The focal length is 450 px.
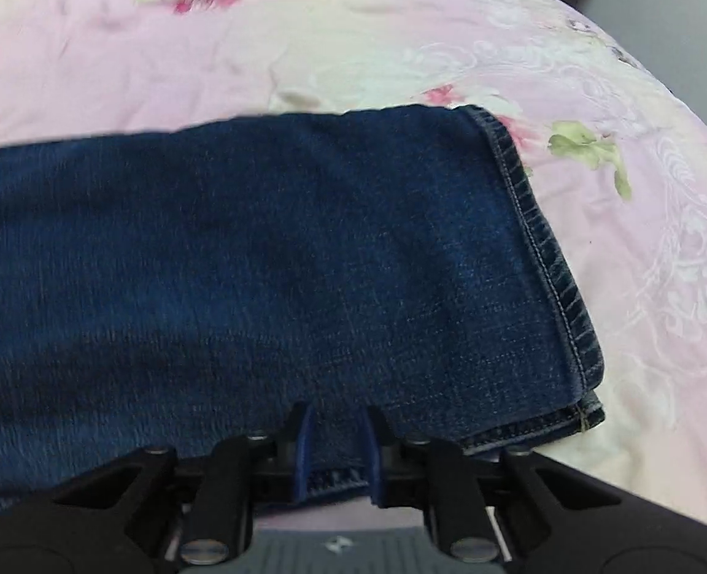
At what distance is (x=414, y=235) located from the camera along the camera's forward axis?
0.642 ft

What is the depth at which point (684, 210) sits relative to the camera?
31.1 centimetres

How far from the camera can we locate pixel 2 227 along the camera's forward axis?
0.16 metres

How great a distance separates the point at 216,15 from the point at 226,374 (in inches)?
13.52

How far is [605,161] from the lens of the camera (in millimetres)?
323

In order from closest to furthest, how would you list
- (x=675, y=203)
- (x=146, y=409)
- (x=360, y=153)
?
(x=146, y=409) → (x=360, y=153) → (x=675, y=203)

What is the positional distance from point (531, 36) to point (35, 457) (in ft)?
1.99

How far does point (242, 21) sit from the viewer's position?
1.124 feet

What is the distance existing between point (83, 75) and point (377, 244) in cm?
25.2

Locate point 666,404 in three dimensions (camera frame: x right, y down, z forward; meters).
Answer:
(0.161, 0.058, 0.189)

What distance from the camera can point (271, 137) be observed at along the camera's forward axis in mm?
212

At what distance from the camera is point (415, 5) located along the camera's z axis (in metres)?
0.44

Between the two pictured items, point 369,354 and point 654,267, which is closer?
point 369,354

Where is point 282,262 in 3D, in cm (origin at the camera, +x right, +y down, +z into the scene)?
(-2.8, -1.0, 18.0)

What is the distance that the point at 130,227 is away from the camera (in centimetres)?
17.6

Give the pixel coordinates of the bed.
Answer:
[684, 278]

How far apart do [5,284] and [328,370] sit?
0.451 ft

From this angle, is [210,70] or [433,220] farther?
[210,70]
